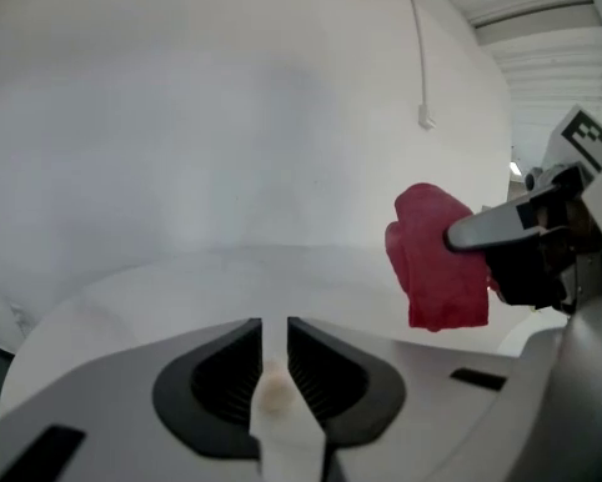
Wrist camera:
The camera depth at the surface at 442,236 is 0.156m.
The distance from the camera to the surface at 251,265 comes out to 0.435m.
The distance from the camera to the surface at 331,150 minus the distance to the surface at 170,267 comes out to 0.201m.
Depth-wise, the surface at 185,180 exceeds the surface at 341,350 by 0.333m.
